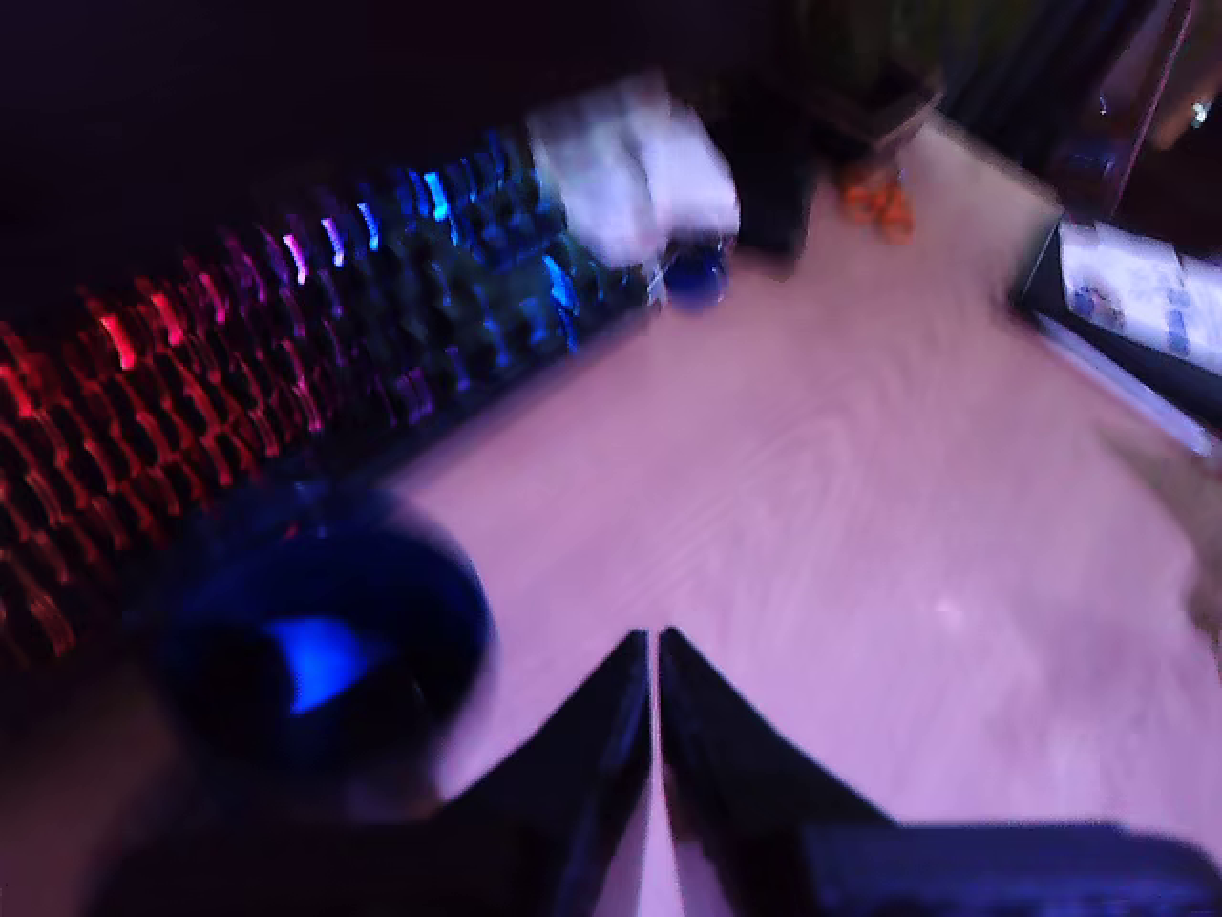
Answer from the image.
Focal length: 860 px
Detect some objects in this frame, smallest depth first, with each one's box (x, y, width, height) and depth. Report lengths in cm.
- dark blue cup: [141, 485, 352, 298], 28.0 cm
- backlit black keyboard: [0, 136, 647, 536], 35.0 cm
- small orange object: [840, 168, 75, 77], 56.4 cm

